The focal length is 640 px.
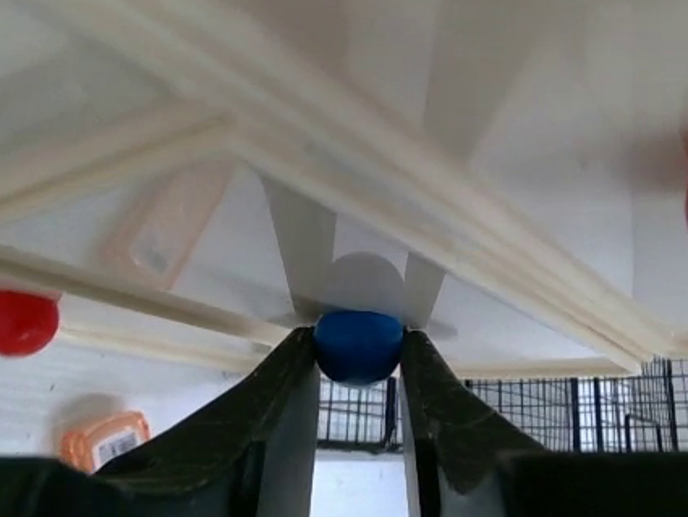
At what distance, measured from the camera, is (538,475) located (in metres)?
0.03

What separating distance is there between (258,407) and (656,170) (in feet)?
0.21

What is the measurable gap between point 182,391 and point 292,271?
0.15 m

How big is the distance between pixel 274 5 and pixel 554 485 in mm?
35

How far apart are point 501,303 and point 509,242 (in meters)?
0.03

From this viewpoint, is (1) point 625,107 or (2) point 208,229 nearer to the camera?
(1) point 625,107

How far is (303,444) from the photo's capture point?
0.396 feet

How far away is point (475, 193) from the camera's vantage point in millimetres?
73

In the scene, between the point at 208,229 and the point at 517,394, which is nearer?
the point at 208,229

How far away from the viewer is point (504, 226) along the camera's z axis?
8.2 cm

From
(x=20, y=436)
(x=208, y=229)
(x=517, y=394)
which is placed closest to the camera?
(x=208, y=229)

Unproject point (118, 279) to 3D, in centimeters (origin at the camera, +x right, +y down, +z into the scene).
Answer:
(-4.2, 0.4, 12.2)

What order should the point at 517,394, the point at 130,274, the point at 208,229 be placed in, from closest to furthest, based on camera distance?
1. the point at 208,229
2. the point at 130,274
3. the point at 517,394

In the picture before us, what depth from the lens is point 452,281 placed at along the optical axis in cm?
10.5

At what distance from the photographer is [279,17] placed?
0.04m

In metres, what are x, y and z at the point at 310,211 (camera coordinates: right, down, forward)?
(-0.004, -0.006, 0.080)

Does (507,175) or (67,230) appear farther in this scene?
(67,230)

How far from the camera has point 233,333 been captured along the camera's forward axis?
16.2 cm

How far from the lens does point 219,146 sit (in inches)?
2.44

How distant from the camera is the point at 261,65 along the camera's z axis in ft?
0.17

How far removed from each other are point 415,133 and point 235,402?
0.184ft

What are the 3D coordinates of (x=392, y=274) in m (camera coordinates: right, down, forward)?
(0.008, 0.003, 0.105)

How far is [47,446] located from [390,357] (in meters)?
0.13
